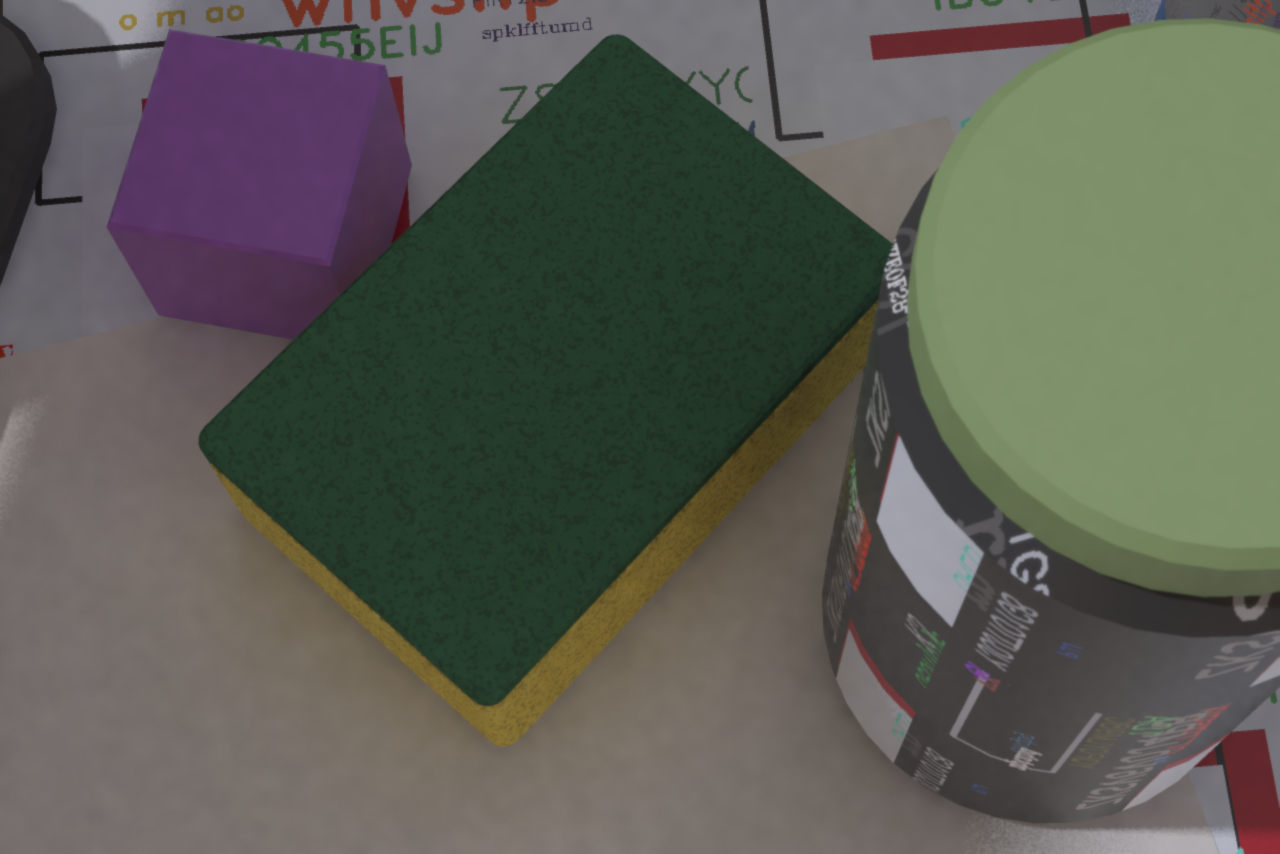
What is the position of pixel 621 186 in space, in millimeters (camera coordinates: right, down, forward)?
(-3, -44, 388)

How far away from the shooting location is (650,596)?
39.9 cm

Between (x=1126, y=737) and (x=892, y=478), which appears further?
(x=1126, y=737)

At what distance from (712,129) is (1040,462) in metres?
0.160

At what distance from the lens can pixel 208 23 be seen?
44.8 centimetres

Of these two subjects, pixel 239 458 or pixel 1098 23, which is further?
pixel 1098 23

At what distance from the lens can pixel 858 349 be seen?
1.310 ft

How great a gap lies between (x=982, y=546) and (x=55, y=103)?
0.825 feet

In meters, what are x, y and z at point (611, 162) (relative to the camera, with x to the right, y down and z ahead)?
(-0.005, -0.048, 0.390)

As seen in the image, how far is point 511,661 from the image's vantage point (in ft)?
1.173

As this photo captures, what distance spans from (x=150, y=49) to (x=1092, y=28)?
0.195 metres

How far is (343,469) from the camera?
0.370 metres

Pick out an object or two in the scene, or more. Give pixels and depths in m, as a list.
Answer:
- sponge (554, 384): 0.375 m

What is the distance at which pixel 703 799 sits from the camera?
15.28 inches

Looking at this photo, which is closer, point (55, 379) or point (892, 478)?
point (892, 478)

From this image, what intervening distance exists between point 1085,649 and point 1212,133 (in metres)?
0.067

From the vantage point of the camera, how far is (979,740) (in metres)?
0.336

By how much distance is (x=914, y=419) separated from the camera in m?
0.268
